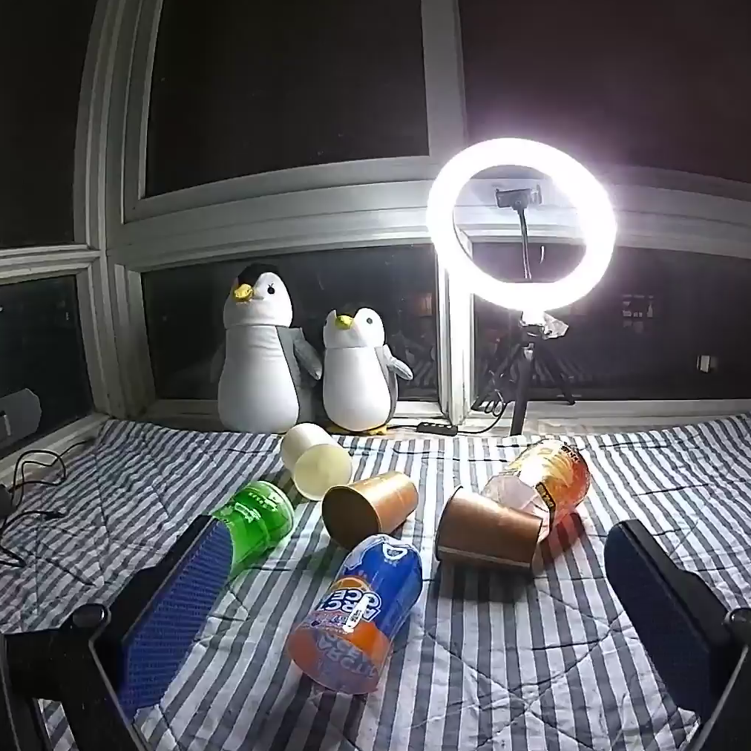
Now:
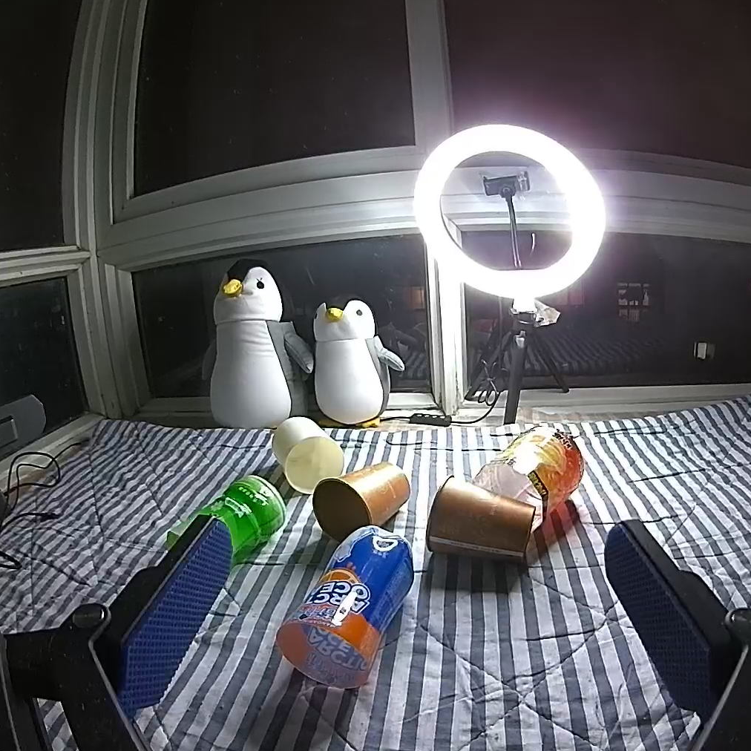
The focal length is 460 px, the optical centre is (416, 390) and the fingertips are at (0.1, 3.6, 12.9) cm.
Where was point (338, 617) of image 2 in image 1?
[350, 624]
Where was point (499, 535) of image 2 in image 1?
[506, 546]
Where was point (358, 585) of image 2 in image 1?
[370, 593]
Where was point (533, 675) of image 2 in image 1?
[539, 684]
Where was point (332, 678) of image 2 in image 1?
[341, 684]
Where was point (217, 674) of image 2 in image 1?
[225, 678]
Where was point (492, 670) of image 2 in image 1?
[498, 678]
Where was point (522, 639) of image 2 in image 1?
[528, 648]
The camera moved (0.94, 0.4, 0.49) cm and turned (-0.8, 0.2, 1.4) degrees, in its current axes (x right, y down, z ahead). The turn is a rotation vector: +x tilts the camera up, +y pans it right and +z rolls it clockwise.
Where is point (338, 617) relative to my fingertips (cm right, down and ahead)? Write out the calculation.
Same point in image 1: (350, 624)
Lens distortion: too large to triangulate
Depth ≈ 26.1 cm
Right of the camera ≈ -4.9 cm
Down from the camera ≈ 14.3 cm
From the fingertips = (right, down, depth) − fingertips = (-4.9, 14.3, 26.1) − (0.1, 3.6, 12.9) = (-5.0, 10.7, 13.2) cm
Between the fingers? no
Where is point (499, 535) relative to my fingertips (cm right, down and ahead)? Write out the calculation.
Same point in image 1: (506, 546)
Lens distortion: small
Corrected for the turn = (506, 546) rotated by (0.8, -0.2, -1.4) degrees = (508, 537)
Parallax in x = 508 − 499 = 9 px, too small to triangulate
Depth ≈ 37.5 cm
Right of the camera ≈ 7.0 cm
Down from the camera ≈ 12.4 cm
From the fingertips = (right, down, depth) − fingertips = (7.0, 12.4, 37.5) − (0.1, 3.6, 12.9) = (6.9, 8.8, 24.6) cm
Between the fingers? no
